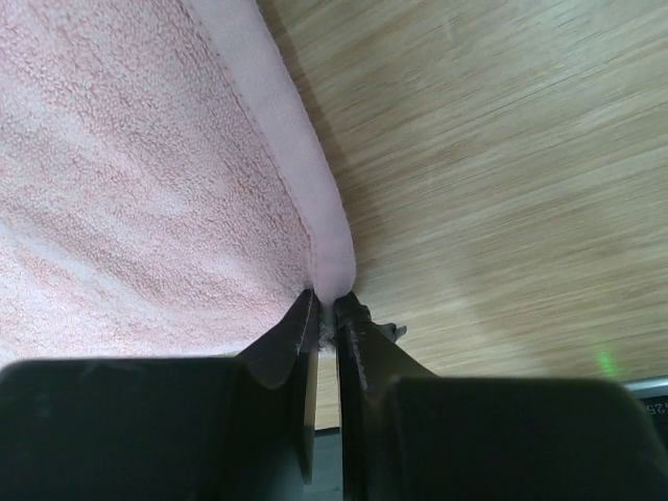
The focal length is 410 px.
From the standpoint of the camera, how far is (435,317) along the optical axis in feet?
0.504

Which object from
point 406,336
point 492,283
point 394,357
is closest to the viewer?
point 394,357

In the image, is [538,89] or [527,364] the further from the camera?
[527,364]

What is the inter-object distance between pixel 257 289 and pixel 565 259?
0.347 feet

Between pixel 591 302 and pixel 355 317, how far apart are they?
87mm

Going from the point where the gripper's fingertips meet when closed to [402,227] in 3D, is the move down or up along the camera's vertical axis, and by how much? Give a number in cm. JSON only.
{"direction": "up", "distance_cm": 2.5}

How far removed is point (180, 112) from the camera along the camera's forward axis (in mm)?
111

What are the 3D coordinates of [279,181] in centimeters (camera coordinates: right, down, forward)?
(-1.7, -2.0, 12.1)

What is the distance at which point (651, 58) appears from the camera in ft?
0.297

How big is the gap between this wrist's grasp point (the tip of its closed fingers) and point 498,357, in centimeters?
7.5

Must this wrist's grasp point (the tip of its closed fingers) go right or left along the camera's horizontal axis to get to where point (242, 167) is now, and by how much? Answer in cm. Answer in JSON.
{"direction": "left", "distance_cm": 2.4}

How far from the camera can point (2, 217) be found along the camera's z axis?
14.4 cm

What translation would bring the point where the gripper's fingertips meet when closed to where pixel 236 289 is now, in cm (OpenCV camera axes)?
(-3.5, -0.3, 0.5)

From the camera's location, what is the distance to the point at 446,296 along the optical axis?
0.146 meters

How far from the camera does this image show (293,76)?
4.02 inches

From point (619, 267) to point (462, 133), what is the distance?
0.071 metres

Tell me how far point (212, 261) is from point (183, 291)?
0.024 metres

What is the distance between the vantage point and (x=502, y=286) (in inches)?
5.49

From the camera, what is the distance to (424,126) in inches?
4.19

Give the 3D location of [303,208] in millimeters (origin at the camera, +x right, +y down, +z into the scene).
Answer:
(-10, -13, 126)

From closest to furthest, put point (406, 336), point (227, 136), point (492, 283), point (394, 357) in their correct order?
point (394, 357)
point (227, 136)
point (492, 283)
point (406, 336)

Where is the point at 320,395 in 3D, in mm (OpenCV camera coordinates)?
(-7, 71, 199)

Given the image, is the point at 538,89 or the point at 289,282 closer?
the point at 538,89

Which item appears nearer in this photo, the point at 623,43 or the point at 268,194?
the point at 623,43

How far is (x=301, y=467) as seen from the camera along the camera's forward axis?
0.083m

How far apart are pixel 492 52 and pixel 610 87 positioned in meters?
0.029

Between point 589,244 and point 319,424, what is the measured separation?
0.520 ft
